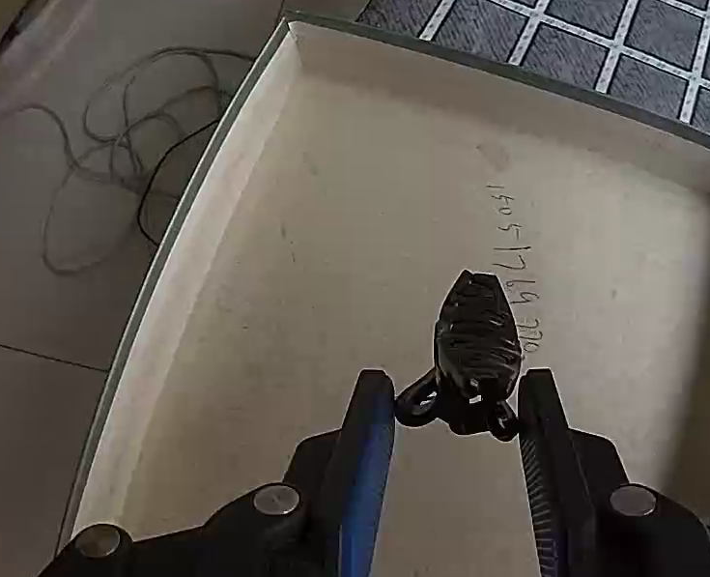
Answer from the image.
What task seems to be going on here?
The gripper seems to be picking up or putting down a black claw clip.
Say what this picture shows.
A two-jawed gripper is reaching into a shallow, cream-coloured box where a shiny black claw clip sits between its jaws.
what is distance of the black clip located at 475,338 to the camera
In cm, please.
roughly 11.9 cm
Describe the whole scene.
A shallow box with a cream inside and a dark grey-green rim fills most of the view, with some handwritten numbers on its bottom. A black claw clip is between the open jaws of a black gripper with a blue inner face on its left jaw. Outside the box there is a tangle of thin cable on a tiled floor to the left, and a dark patterned surface with pale crossing lines at the top right.
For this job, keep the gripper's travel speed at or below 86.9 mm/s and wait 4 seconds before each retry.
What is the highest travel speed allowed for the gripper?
86.9 mm/s
